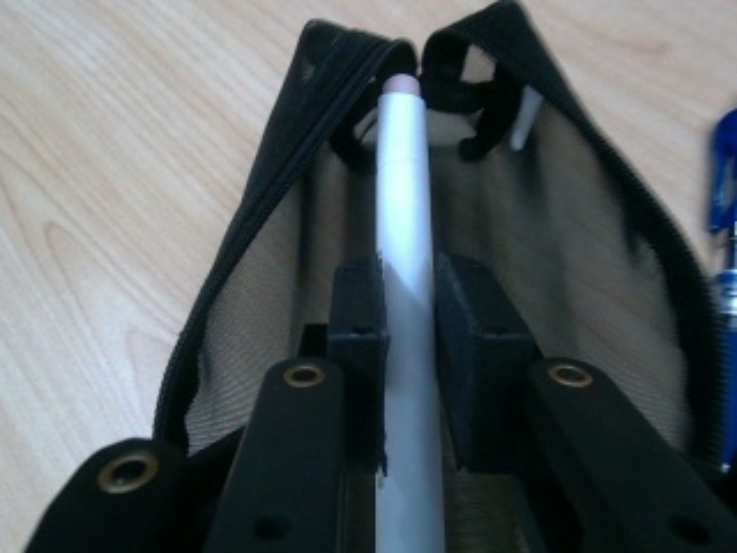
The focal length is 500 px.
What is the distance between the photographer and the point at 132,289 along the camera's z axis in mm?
177

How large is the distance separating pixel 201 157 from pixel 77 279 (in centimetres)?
6.5

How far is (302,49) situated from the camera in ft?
0.441

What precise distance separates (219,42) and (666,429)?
223mm

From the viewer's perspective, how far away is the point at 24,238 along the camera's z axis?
187mm

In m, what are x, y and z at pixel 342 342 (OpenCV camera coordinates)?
(-0.004, 0.010, 0.075)

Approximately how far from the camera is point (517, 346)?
0.244 ft

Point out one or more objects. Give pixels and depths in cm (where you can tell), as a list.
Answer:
- white pen (404, 208): 10.7 cm
- blue pen (735, 231): 16.3 cm
- black mesh pencil case (583, 217)

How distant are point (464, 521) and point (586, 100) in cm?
15.8

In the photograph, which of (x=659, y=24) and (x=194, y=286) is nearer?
(x=194, y=286)

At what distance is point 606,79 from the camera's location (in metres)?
0.197

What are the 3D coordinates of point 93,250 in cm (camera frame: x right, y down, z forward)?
(-10.3, -1.0, 18.3)

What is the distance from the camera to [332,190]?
0.610 feet

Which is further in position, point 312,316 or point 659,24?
point 659,24

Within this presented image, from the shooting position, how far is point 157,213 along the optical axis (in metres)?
0.187

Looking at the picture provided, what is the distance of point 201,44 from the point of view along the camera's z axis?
21.7 cm

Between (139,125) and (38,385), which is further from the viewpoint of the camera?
(139,125)

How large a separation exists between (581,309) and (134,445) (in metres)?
0.144
